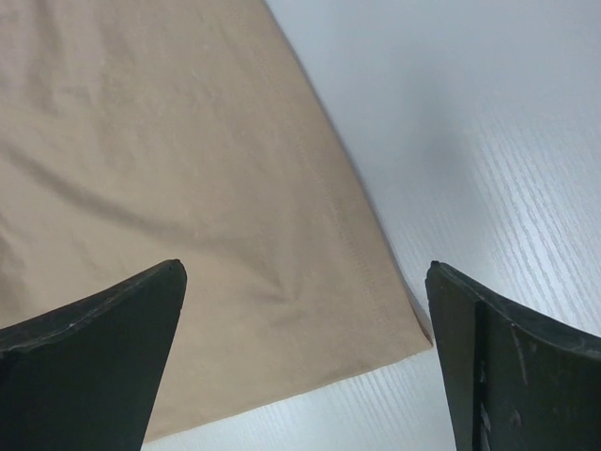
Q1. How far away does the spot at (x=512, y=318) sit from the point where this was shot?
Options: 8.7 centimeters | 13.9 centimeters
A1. 8.7 centimeters

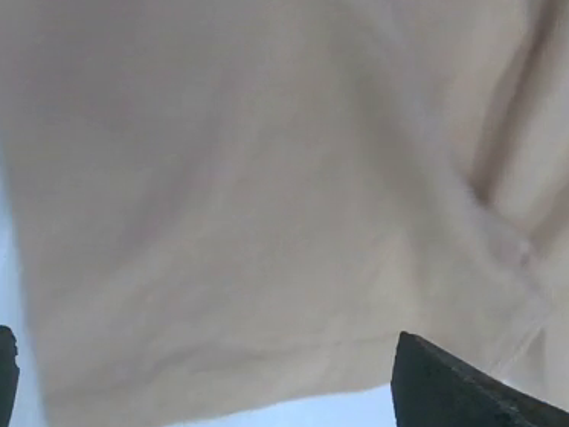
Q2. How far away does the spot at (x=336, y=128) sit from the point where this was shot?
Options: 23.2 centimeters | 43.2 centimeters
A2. 23.2 centimeters

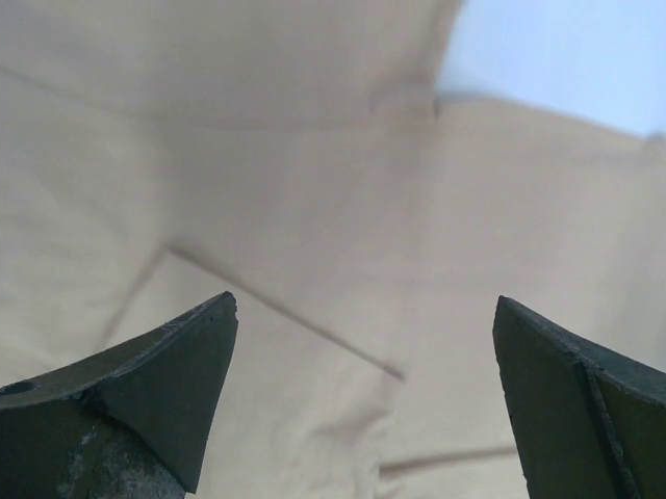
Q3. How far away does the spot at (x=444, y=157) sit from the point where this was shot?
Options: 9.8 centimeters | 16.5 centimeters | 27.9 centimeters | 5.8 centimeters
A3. 27.9 centimeters

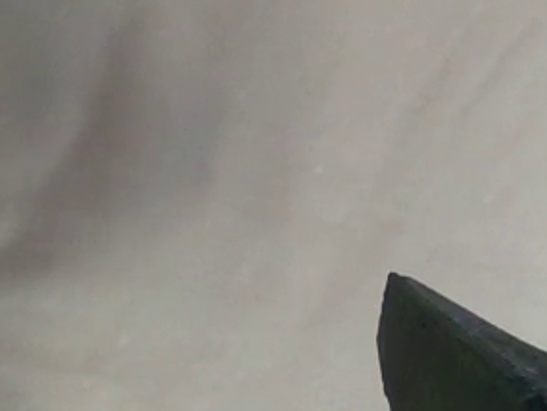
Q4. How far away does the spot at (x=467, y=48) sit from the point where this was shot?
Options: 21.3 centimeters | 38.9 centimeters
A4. 21.3 centimeters

